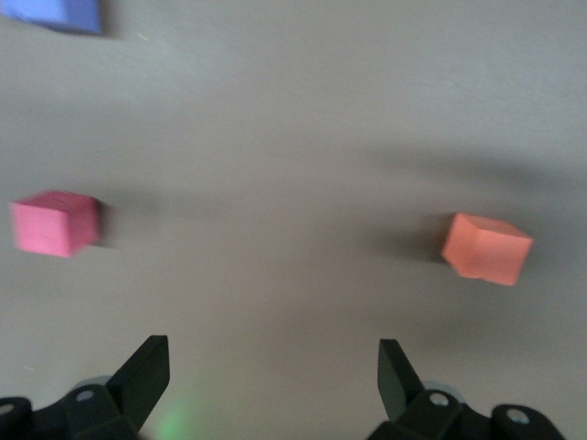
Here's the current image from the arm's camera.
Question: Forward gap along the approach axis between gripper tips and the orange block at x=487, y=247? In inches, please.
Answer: 9 in.

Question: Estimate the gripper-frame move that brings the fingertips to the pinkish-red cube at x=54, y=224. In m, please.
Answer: Left 0.27 m, then up 0.04 m, then forward 0.25 m.

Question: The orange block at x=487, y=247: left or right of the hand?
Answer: Right.

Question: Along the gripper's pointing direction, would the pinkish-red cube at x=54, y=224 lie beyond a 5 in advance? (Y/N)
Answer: Y.

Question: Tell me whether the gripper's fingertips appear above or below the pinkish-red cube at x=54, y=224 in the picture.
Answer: Below.

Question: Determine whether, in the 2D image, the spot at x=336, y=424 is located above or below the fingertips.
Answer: Below.

